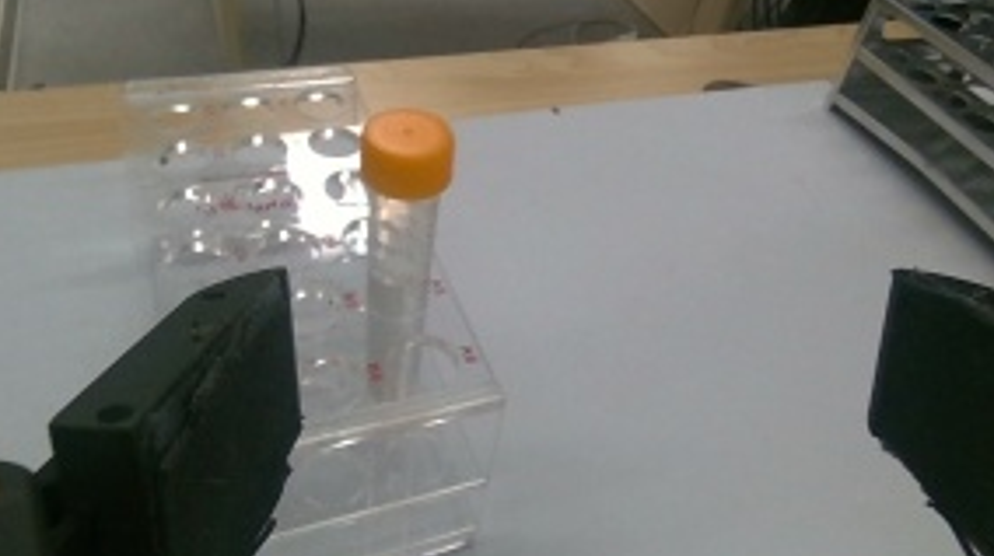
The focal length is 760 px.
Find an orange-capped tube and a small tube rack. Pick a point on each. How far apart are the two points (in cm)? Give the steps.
Orange-capped tube: at (407, 134), depth: about 16.6 cm
Small tube rack: at (985, 85), depth: about 38.9 cm
Offset in the image plane: about 27.9 cm
Depth offset = 38.9 - 16.6 = 22.3 cm
Straight-line distance = sqrt(offset in the image plane^2 + depth offset^2) = sqrt(27.9^2 + 22.3^2) = 35.7 cm
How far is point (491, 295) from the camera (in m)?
0.308
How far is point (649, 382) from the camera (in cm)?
28.6
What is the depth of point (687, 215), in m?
0.364
